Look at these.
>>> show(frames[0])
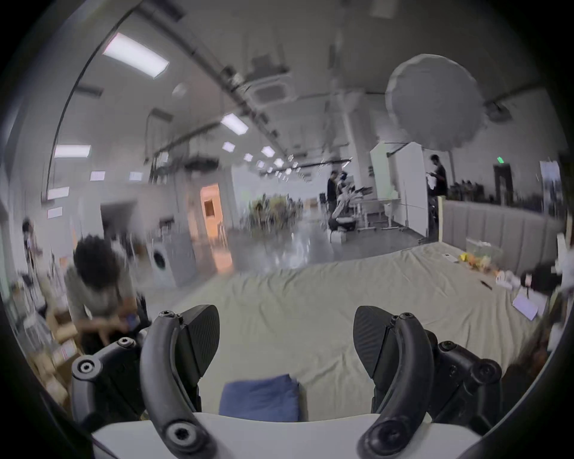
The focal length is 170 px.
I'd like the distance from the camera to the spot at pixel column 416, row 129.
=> 0.96 m
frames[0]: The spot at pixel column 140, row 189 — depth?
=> 5.22 m
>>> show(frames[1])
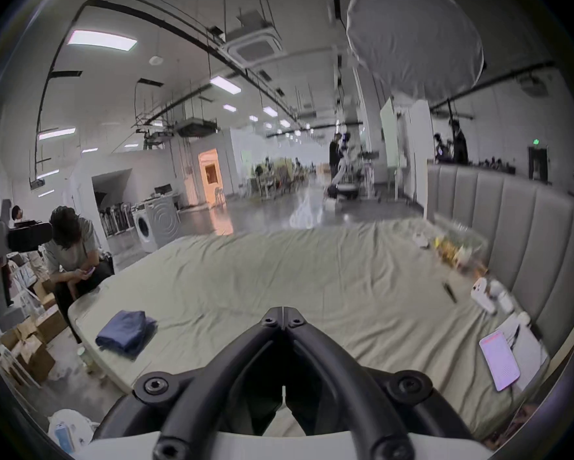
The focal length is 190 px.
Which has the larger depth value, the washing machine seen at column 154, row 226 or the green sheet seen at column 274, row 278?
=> The washing machine
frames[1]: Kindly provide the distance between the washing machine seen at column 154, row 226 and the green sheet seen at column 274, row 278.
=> 2.59 m
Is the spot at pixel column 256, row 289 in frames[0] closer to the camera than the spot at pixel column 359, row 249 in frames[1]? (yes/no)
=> No
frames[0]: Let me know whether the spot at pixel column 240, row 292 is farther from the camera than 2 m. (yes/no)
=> No
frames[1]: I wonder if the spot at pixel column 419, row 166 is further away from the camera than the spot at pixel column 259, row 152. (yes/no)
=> No
